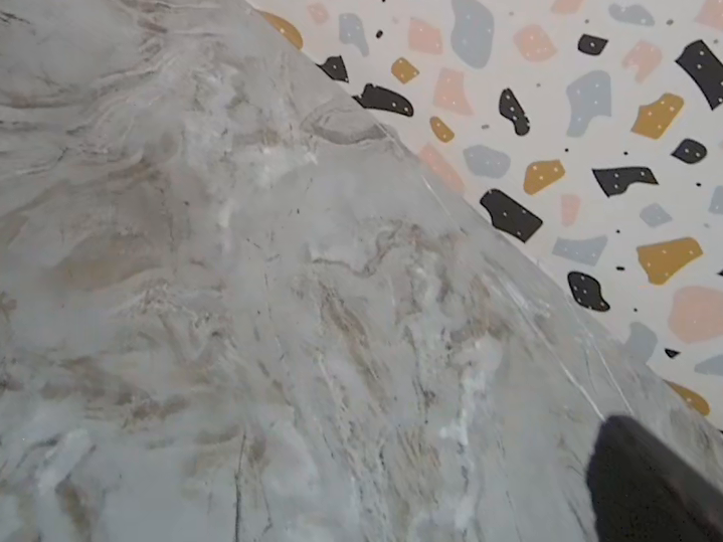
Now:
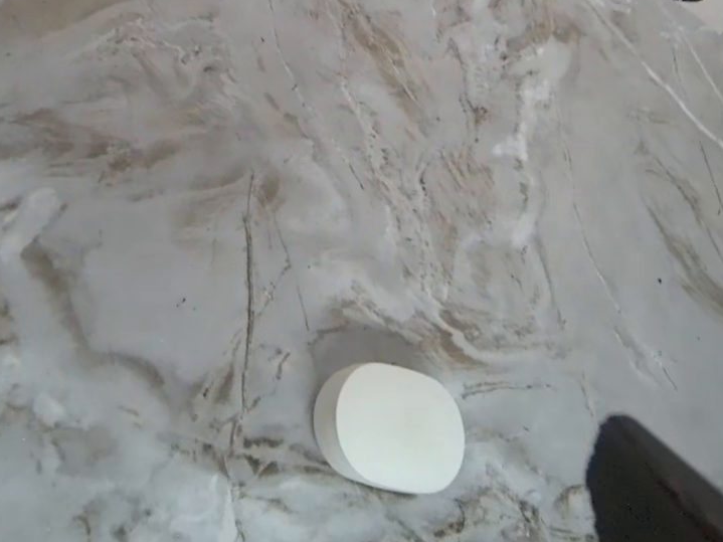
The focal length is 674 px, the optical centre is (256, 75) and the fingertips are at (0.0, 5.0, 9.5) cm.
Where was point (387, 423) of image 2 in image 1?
out of view
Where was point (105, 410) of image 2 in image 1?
out of view
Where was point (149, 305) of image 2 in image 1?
out of view
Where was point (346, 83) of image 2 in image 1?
[322, 358]
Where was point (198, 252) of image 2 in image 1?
[197, 503]
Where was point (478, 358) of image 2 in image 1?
out of view
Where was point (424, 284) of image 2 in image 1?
out of view
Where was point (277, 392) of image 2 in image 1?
out of view
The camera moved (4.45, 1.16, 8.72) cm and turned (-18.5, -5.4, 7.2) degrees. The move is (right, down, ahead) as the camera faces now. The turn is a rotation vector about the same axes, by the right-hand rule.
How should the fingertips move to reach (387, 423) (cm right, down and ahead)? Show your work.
Same point in image 1: out of view, so can't triangulate
Depth by eye ≈ 26.0 cm
Right of the camera ≈ 5.1 cm
Down from the camera ≈ 12.6 cm
From the fingertips = (right, down, depth) - fingertips = (5.1, 12.6, 26.0) - (0.0, 5.0, 9.5) = (5.1, 7.6, 16.5) cm
Between the fingers? no
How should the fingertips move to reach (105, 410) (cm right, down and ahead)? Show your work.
Same point in image 1: out of view, so can't triangulate
Depth by eye ≈ 24.1 cm
Right of the camera ≈ -5.4 cm
Down from the camera ≈ 11.2 cm
From the fingertips = (right, down, depth) - fingertips = (-5.4, 11.2, 24.1) - (0.0, 5.0, 9.5) = (-5.4, 6.2, 14.6) cm
Between the fingers? no
